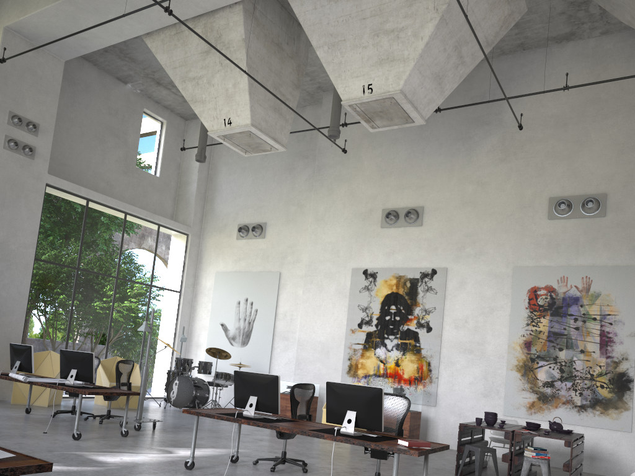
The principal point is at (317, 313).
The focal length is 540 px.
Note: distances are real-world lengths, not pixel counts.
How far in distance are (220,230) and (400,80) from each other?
8.65 metres

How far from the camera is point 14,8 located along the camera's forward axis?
11.3 metres

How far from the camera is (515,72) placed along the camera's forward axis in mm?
11700

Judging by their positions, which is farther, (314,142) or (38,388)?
(314,142)

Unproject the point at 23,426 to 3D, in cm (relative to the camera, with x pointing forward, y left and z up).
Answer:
(861, 465, -179)

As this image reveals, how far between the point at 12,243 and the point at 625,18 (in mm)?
12251

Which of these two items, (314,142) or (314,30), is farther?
(314,142)

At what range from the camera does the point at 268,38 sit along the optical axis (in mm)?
10634

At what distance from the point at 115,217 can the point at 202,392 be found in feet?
78.9

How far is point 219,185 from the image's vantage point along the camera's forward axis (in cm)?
1648

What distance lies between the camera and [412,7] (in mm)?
8447

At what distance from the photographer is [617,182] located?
10373 millimetres

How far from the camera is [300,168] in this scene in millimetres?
14952

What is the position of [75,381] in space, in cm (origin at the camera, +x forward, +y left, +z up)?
(938, 417, -117)

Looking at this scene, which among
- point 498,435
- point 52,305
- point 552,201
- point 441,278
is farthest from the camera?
point 52,305

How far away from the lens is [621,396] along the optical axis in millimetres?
9844

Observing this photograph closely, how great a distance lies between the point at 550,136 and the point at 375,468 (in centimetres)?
770

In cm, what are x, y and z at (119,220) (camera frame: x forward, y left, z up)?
(3467, 1257, 591)

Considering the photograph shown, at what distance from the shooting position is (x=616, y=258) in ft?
33.5

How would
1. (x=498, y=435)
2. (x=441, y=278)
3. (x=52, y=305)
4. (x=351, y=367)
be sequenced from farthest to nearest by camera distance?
(x=52, y=305) > (x=351, y=367) > (x=441, y=278) > (x=498, y=435)

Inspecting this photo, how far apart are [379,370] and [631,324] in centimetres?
508

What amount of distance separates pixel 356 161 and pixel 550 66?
467 centimetres

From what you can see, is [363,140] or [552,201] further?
[363,140]
